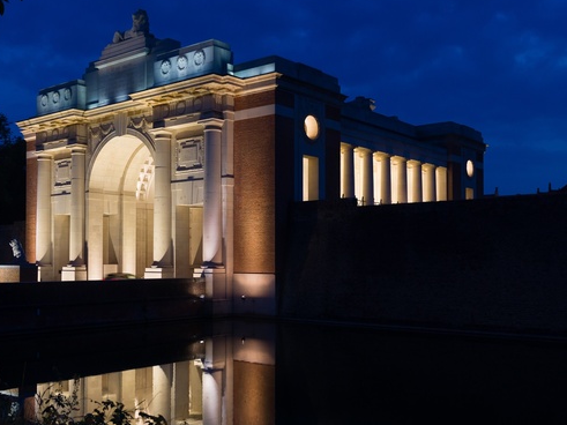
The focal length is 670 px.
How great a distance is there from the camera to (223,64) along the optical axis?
27.6 m

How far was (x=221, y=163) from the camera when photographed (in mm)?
27535

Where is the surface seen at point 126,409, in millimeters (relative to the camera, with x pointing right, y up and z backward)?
(-2512, -3150, -10495)

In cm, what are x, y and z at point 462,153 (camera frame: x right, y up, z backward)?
(1209, 401, -4558)

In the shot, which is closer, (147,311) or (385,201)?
(147,311)

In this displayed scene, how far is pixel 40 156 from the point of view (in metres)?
35.2

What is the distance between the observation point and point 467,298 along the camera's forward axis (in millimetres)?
21219

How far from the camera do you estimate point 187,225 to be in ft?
96.7

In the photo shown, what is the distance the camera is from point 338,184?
30.3 metres

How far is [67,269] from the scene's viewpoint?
33.3m

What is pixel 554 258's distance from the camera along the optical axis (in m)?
19.8

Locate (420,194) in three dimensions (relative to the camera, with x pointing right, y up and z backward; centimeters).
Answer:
(861, 112, -4213)

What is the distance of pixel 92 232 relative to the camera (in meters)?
33.4

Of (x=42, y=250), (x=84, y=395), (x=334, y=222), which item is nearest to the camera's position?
(x=84, y=395)

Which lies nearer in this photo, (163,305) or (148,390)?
(148,390)

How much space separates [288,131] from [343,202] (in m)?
4.08

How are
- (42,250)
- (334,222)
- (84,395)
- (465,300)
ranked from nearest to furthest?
(84,395)
(465,300)
(334,222)
(42,250)

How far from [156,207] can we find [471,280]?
46.2 feet

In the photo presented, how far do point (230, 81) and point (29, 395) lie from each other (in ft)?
58.9

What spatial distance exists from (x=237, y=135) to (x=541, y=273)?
13.3m

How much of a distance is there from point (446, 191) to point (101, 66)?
78.7 ft

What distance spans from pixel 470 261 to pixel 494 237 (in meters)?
1.08

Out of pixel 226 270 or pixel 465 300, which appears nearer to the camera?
pixel 465 300
